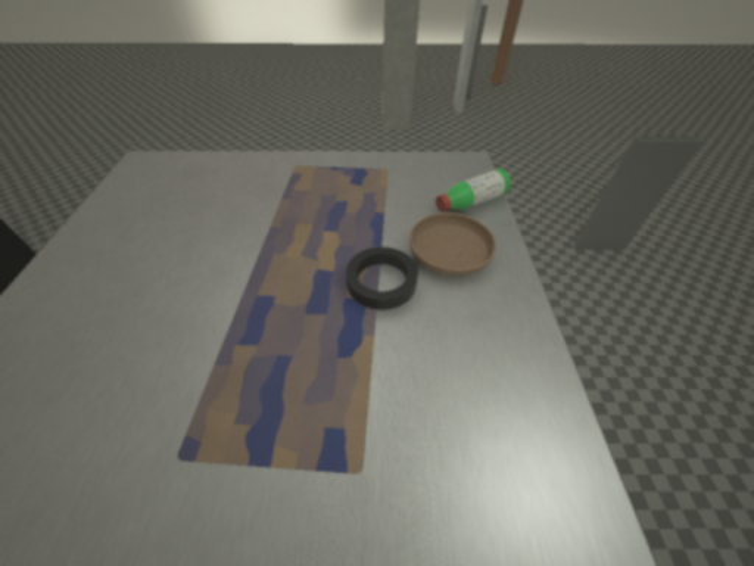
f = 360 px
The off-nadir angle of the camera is 41 deg.
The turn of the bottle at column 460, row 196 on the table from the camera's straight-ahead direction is 60 deg.
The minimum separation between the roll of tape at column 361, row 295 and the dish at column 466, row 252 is 1.3 centimeters.
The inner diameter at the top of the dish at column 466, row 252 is 13.3 centimeters.
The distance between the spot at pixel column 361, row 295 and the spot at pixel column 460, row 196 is 27.5 centimeters.
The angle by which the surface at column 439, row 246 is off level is 0 deg.
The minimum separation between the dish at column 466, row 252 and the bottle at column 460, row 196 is 1.0 centimeters.
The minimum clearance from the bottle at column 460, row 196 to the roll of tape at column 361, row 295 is 13.7 centimeters.
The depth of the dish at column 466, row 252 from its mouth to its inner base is 1.8 centimeters.
